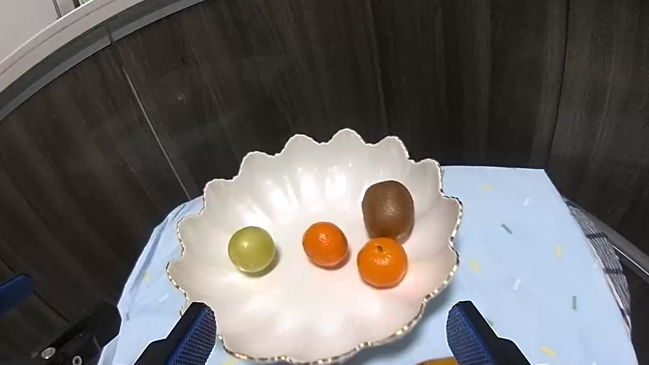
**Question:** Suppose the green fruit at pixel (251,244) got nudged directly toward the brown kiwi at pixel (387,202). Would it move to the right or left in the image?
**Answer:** Right

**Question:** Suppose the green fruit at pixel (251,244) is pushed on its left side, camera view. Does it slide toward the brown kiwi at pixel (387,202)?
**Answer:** Yes

